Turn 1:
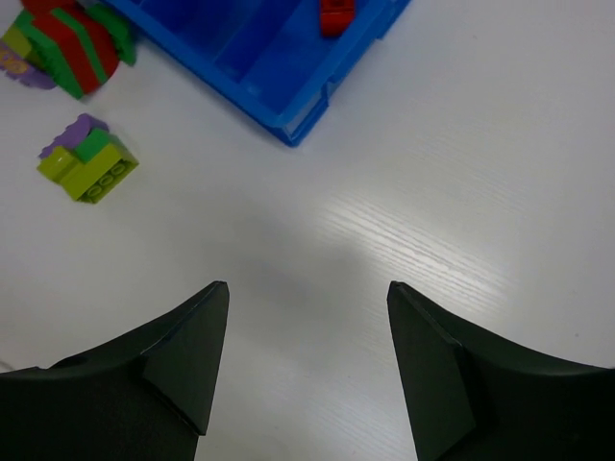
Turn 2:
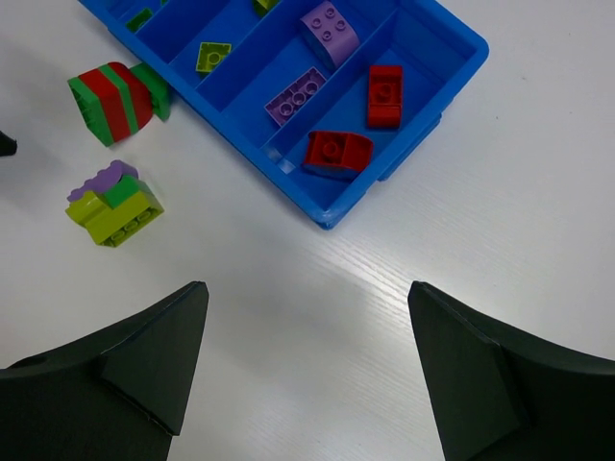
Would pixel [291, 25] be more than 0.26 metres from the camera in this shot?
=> yes
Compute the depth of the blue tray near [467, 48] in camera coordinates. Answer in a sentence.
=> The blue tray near [467, 48] sits 0.305 metres from the camera.
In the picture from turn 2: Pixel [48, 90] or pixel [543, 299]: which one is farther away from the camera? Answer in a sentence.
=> Measured from the camera, the farther of pixel [48, 90] and pixel [543, 299] is pixel [48, 90].
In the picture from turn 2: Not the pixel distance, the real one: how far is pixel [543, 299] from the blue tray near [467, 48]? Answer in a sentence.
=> Measured point to point, pixel [543, 299] and the blue tray near [467, 48] are 0.236 metres apart.
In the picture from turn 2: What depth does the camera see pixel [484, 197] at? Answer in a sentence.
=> The distance between the lens and pixel [484, 197] is 0.368 metres.
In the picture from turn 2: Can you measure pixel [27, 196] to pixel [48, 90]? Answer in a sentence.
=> Between pixel [27, 196] and pixel [48, 90], the distance is 0.119 metres.
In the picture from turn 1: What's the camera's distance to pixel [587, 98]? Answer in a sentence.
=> The camera's distance to pixel [587, 98] comes out to 0.344 metres.
